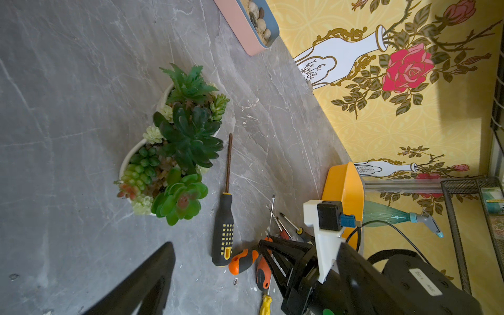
If I draw an arrow from the potted succulent to the gripper, does it point right or left?
=> right
Which gripper side, left or right, should face the potted succulent for a sideways push, as the camera sees it?
=> left
In the camera view, is neither 'the gripper is right of the green artificial plant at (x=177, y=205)' nor 'the green artificial plant is left of the gripper' false?
=> yes
